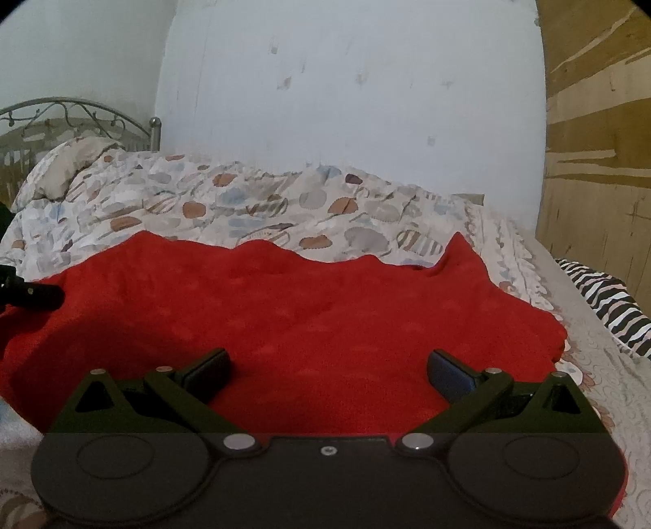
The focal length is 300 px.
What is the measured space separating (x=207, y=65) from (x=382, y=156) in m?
1.232

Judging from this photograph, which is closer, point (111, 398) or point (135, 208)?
point (111, 398)

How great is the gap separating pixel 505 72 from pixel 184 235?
1.606 meters

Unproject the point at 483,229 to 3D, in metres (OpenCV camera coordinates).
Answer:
(0.300, -0.102, 0.537)

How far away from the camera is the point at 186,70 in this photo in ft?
4.729

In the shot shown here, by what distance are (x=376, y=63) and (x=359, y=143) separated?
1.485 feet

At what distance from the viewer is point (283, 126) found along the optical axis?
4.748ft

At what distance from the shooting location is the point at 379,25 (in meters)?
1.145

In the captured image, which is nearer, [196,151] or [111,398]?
[111,398]

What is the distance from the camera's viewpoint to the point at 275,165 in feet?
5.006

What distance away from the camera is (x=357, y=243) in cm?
44.3

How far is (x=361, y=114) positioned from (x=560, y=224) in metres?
1.064

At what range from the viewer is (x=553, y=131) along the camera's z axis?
1.012 metres

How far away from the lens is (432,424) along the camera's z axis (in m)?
0.063

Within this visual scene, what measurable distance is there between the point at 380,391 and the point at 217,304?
114mm

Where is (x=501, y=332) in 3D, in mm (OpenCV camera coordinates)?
(93, 28, 146)

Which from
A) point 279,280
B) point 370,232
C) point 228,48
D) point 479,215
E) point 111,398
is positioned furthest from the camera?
point 228,48

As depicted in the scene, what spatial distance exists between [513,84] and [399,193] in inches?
46.15

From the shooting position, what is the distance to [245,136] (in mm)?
1509

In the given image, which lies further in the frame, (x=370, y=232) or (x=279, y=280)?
(x=370, y=232)

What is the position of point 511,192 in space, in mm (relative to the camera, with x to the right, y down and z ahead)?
(895, -440, 1261)

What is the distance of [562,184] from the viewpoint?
97.6cm

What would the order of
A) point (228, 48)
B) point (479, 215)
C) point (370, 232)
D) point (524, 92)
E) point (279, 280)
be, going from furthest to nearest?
1. point (228, 48)
2. point (524, 92)
3. point (479, 215)
4. point (370, 232)
5. point (279, 280)
